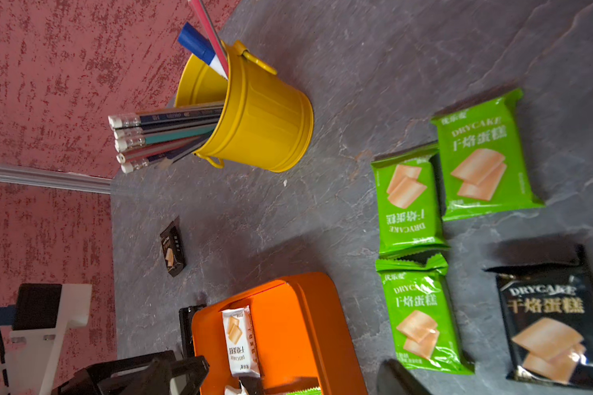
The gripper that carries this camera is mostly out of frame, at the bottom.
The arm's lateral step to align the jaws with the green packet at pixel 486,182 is 14 centimeters to the right.
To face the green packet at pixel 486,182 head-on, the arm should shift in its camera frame up.
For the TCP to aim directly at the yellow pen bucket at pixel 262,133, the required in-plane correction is 1 centimeter to the left and 5 centimeters up.
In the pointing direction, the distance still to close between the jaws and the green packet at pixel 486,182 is 11 centimeters.
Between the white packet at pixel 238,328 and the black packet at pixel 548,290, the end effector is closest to the black packet.
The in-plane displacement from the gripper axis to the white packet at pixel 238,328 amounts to 4 centimeters to the left and 17 centimeters down.
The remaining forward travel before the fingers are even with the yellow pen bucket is 20 centimeters.
